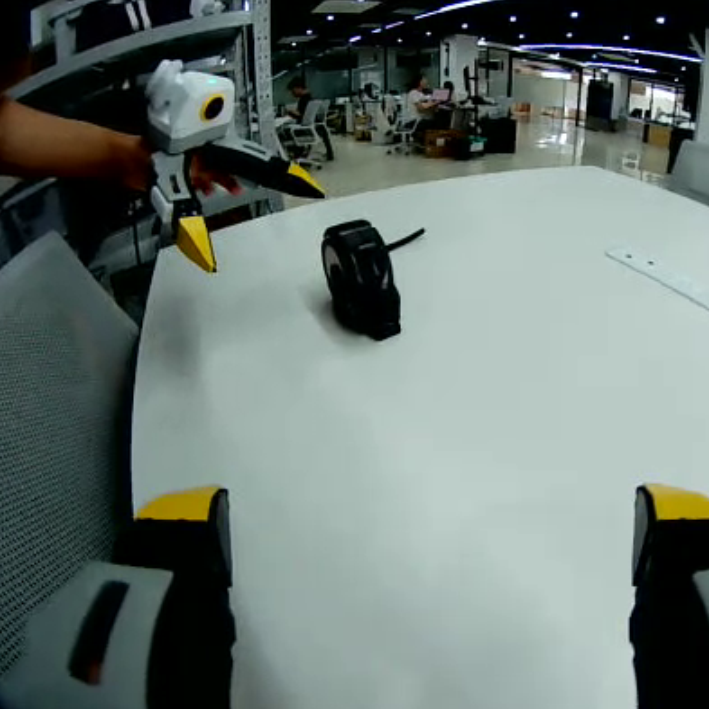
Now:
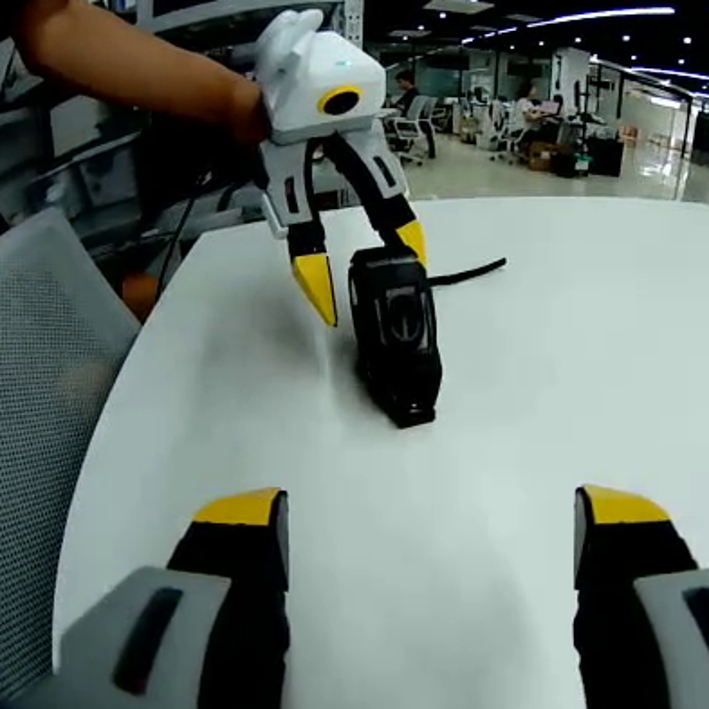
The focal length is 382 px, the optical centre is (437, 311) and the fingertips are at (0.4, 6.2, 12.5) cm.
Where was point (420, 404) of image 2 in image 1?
[390, 320]
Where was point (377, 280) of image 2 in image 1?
[350, 241]
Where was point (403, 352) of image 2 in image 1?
[373, 289]
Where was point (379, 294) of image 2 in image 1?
[354, 250]
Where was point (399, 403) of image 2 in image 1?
[375, 322]
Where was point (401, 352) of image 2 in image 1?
[372, 289]
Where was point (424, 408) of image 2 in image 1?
[393, 324]
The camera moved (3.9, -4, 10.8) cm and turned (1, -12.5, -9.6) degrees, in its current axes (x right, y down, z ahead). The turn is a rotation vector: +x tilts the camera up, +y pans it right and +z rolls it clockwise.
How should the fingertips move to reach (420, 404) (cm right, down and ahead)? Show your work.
Match in image 1: (390, 320)
Lens distortion: small
With the camera's turn undone = (390, 320) rotated by (-1, 12.5, 9.6) degrees = (472, 326)
Shift in y = 326 - 404 = -78 px
Pixels from centre = 326 - 311 = 15 px
Depth = (focal length · move down - pixels from centre · move ahead) / shift = (382 · (-4) - 15 · 10.8) / (-78) = (-1528 - 162) / (-78) = -1690 / (-78) = 21.7 cm
Right of the camera = (x - centre x) · depth / focal length = (420 - 437) · 21.7 / 382 = -1.0 cm
Down from the camera = (y - centre y) · depth / focal length = (404 - 311) · 21.7 / 382 = 5.3 cm
From the fingertips = (right, down, depth) - fingertips = (-1.0, 5.3, 21.7) - (0.4, 6.2, 12.5) = (-1.4, -0.9, 9.2) cm
Is that point where the fingertips would close? no
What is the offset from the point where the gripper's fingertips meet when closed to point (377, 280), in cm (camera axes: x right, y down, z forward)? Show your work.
Match in image 1: (350, 241)
Lens distortion: small
With the camera's turn undone = (350, 241) rotated by (-1, 12.5, 9.6) degrees = (446, 243)
Shift in x = 446 - 377 = 69 px
Pixels from centre = 446 - 437 = 9 px
Depth = (focal length · move right - pixels from centre · move ahead) / shift = (382 · 3.9 - 9 · 10.8) / 69 = (1489.8 - 97.2) / 69 = 1392.6 / 69 = 20.2 cm
Right of the camera = (x - centre x) · depth / focal length = (377 - 437) · 20.2 / 382 = -3.2 cm
Down from the camera = (y - centre y) · depth / focal length = (280 - 311) · 20.2 / 382 = -1.6 cm
From the fingertips = (right, down, depth) - fingertips = (-3.2, -1.6, 20.2) - (0.4, 6.2, 12.5) = (-3.6, -7.8, 7.7) cm
Is that point where the fingertips would close? no
